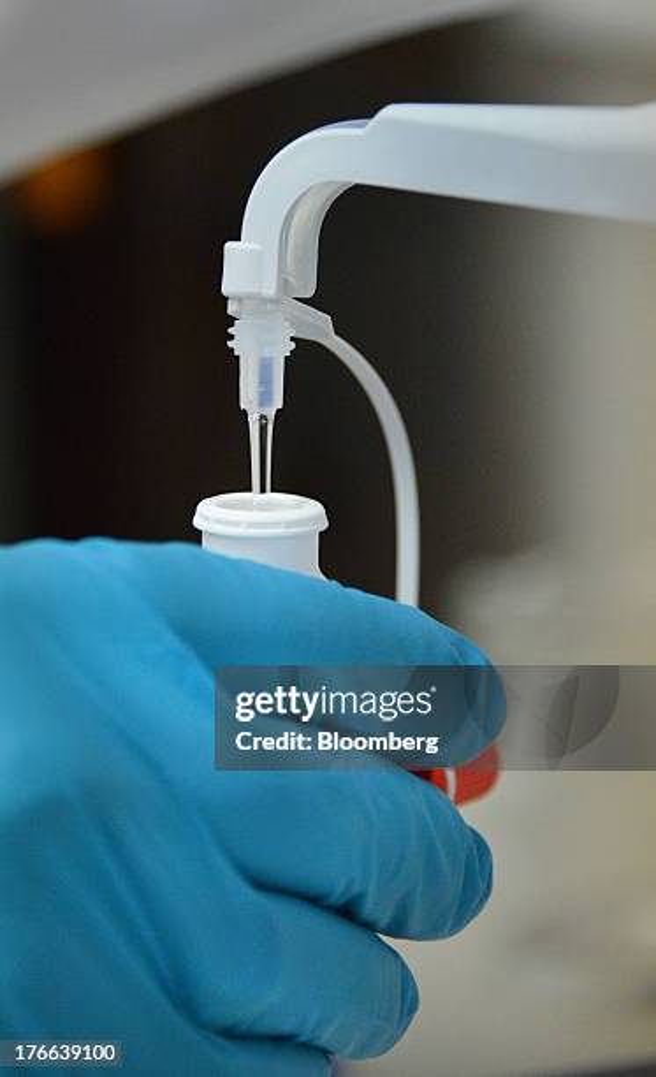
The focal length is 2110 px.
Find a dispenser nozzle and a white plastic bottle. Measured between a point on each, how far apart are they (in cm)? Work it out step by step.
Dispenser nozzle: pixel (261, 377), depth ≈ 45.8 cm
White plastic bottle: pixel (264, 528), depth ≈ 43.9 cm
Difference in the image plane ≈ 3.3 cm
Depth difference = 45.8 - 43.9 = 1.9 cm
Straight-line distance = √(difference in the image plane² + depth difference²) = √(3.3² + 1.9²) = 3.8 cm
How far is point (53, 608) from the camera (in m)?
0.42
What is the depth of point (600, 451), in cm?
48.1
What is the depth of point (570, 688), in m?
0.46
